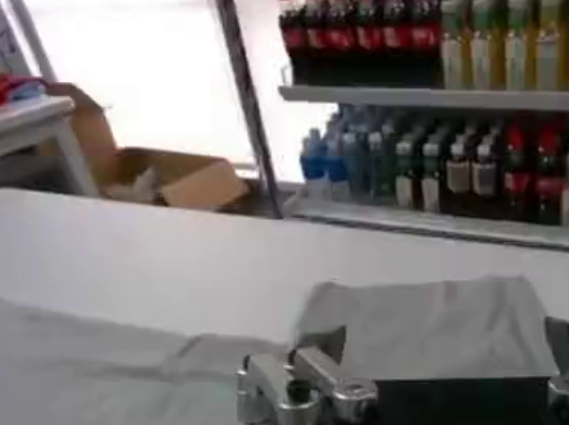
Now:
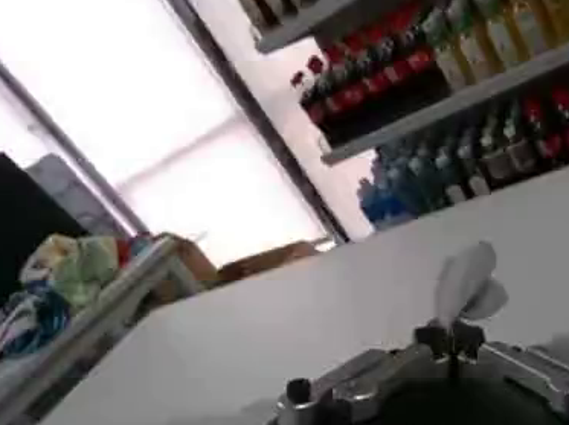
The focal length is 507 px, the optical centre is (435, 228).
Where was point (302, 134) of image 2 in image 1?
[267, 51]
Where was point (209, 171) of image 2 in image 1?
[150, 42]
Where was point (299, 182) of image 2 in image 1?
[244, 92]
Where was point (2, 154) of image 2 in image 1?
out of view
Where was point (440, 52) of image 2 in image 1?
[447, 38]
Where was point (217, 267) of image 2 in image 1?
[118, 145]
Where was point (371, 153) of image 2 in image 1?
[333, 106]
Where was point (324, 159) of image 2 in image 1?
[281, 90]
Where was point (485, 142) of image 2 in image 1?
[455, 150]
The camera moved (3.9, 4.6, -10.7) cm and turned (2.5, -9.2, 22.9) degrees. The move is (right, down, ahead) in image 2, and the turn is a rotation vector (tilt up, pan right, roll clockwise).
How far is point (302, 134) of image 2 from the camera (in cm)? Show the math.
In image 1: (267, 51)
Lens distortion: small
Corrected for the turn = (267, 51) rotated by (-2.5, 9.2, -22.9) degrees = (306, 141)
Parallax in y = 141 − 134 = 7 px, too small to triangulate
Depth by eye ≈ 226.0 cm
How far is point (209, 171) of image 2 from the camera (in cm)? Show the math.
In image 1: (150, 42)
Lens distortion: small
Corrected for the turn = (150, 42) rotated by (-2.5, 9.2, -22.9) degrees = (210, 178)
Parallax in y = 178 − 171 = 7 px, too small to triangulate
Depth by eye ≈ 257.0 cm
